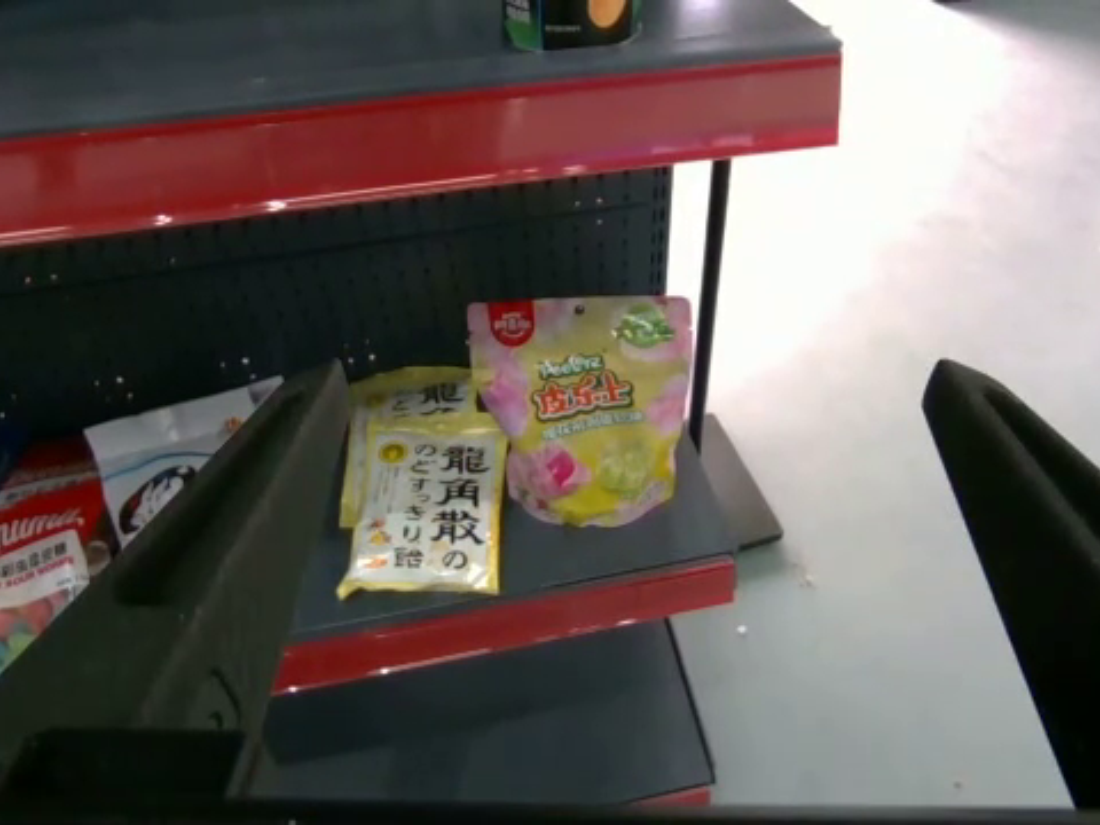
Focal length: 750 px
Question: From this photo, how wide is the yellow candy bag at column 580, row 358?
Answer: About 15.4 centimetres.

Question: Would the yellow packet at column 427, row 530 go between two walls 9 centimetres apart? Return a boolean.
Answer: False

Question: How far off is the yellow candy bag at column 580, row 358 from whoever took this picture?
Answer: About 58.3 centimetres.

